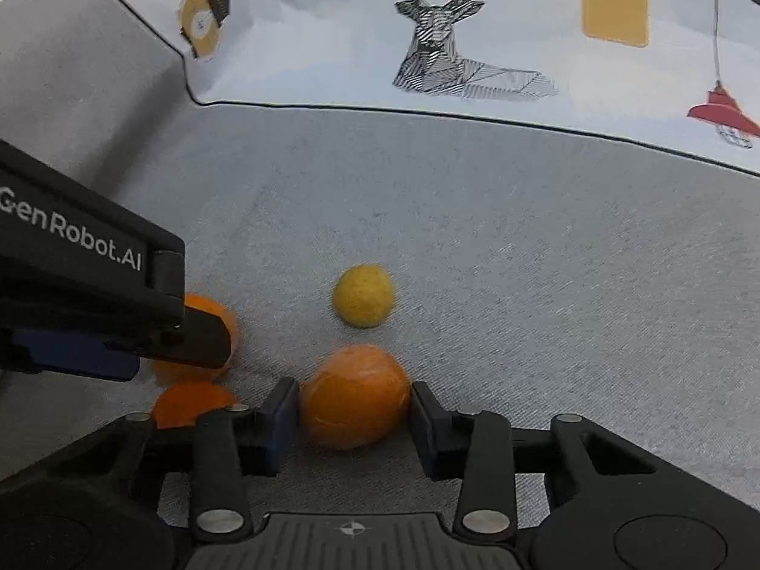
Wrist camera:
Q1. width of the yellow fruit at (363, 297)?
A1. Roughly 3 centimetres.

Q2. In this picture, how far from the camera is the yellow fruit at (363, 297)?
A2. The yellow fruit at (363, 297) sits about 19 centimetres away.

